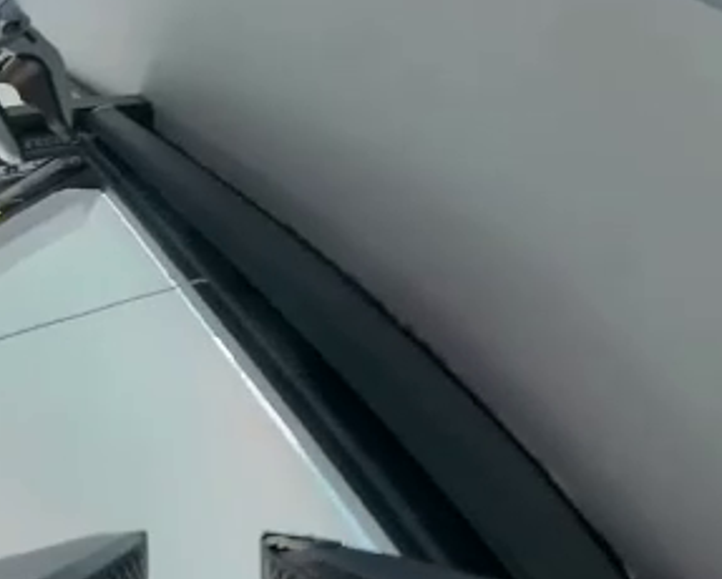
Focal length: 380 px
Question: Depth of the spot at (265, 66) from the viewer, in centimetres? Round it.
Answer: 38 cm

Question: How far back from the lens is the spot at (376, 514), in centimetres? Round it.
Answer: 20 cm

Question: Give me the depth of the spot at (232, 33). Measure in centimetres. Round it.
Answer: 39 cm

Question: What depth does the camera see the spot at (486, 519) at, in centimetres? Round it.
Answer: 20 cm

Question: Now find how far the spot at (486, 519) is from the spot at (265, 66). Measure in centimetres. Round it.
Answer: 44 cm

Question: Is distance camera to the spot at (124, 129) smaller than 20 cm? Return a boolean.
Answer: false

